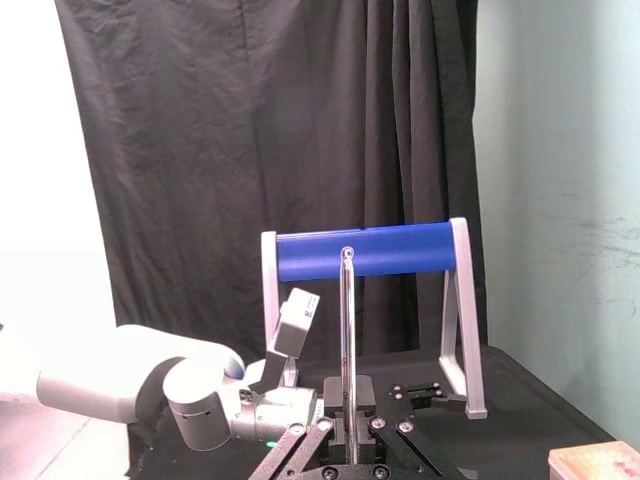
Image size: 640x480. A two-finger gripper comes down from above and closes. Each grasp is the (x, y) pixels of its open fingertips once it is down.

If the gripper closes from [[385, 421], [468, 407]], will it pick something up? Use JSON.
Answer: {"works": true}

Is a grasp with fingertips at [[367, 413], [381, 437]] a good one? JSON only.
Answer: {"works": false, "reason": "misses"}

